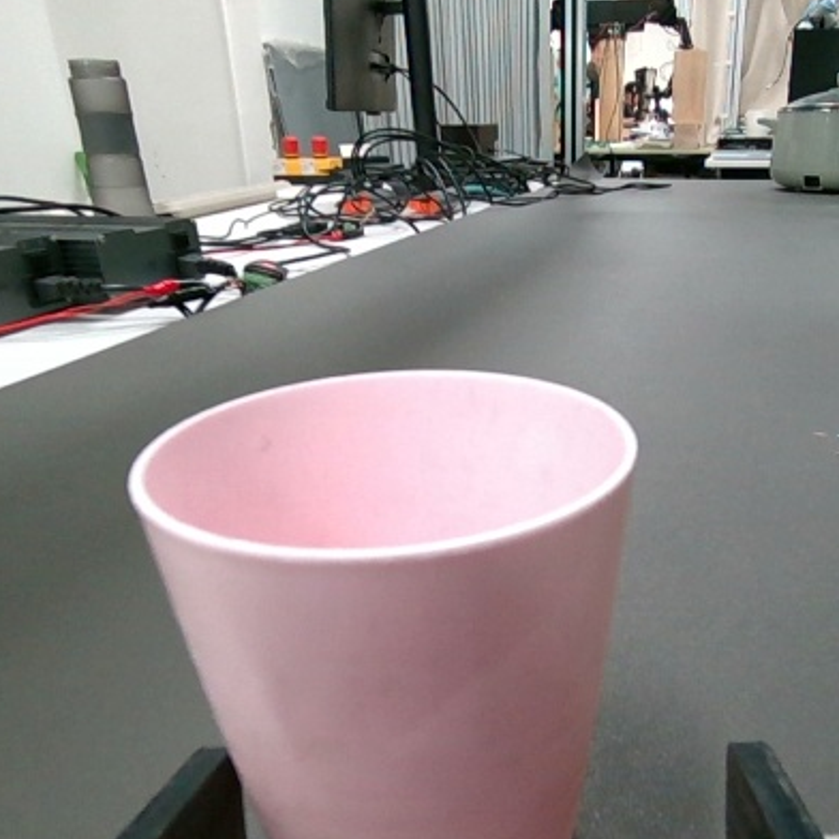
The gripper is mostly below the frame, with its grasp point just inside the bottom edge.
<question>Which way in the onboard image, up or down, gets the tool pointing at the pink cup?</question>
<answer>Up.</answer>
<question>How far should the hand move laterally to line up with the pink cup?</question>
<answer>Left by 0.4 cm.</answer>
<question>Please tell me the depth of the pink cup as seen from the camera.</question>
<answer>Approx. 10.1 cm.</answer>
